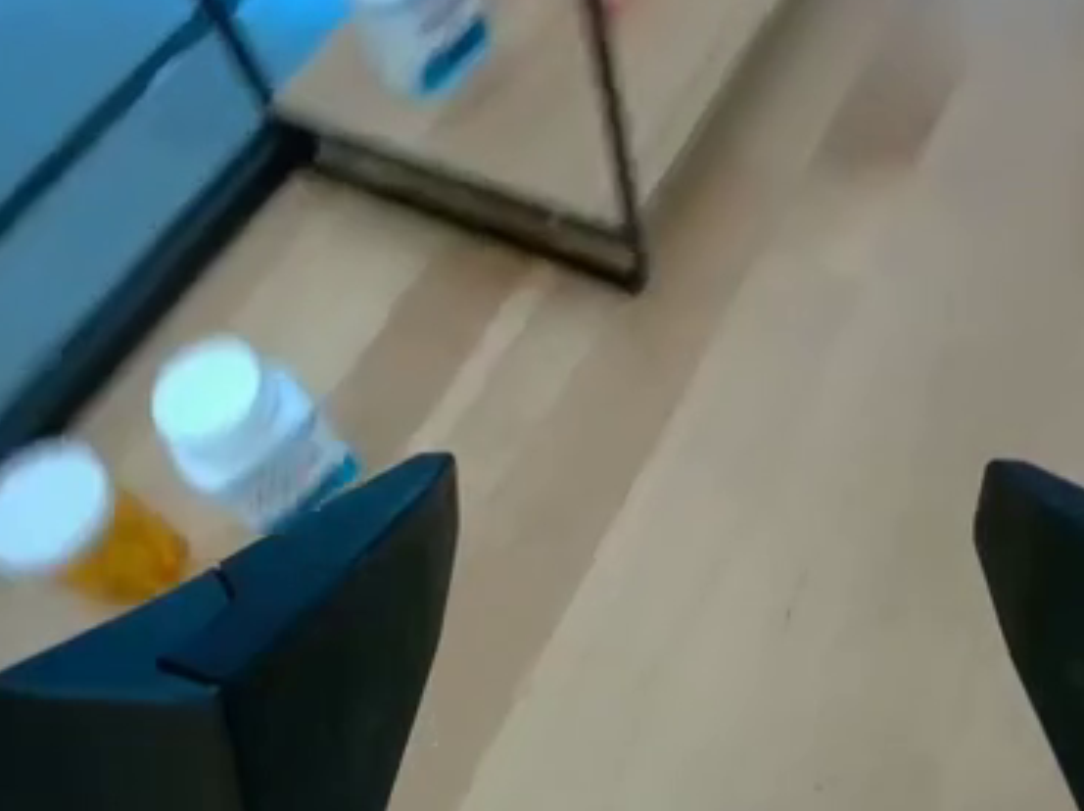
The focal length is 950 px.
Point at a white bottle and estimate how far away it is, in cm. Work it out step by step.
Location: (262, 456)
Opposite edges: (183, 478), (303, 389)
Span in pixels = sqrt((303 - 183)^2 + (478 - 389)^2) = 149 px
Real span: about 5.0 cm
Distance = focal length * real span / span in pixels = 950 * 5.0 / 149 = 31.9 cm
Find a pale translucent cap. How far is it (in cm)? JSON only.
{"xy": [48, 500], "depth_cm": 32.5}
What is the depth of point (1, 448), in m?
0.40
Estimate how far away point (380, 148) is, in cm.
43.3
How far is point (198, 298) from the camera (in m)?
0.45
